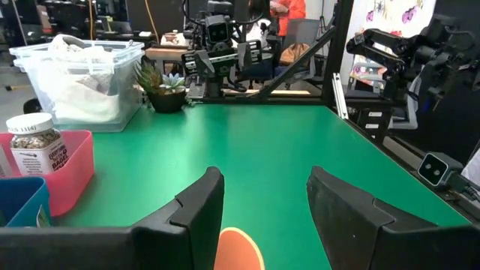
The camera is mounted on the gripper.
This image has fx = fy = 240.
To get my fingers lined up with the white-capped spice jar @ (37, 145), which way and how far do I move sideways?
=> About 28.6 centimetres to the left.
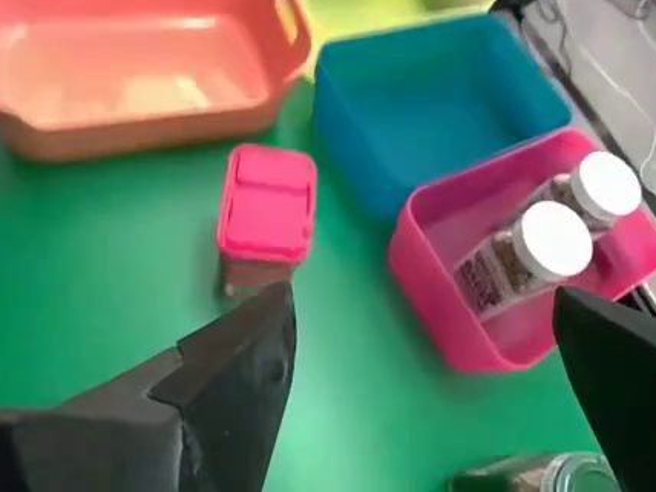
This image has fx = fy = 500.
To get my fingers lined up with the white-capped spice jar @ (535, 253), which way and how far do I move sideways?
=> About 7.0 centimetres to the right.
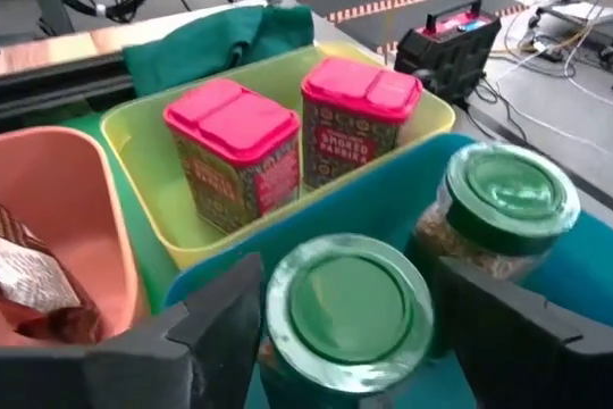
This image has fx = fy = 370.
To get my fingers lined up with the spice container @ (235, 130), which way and how far do I move sideways?
=> About 5.4 centimetres to the left.
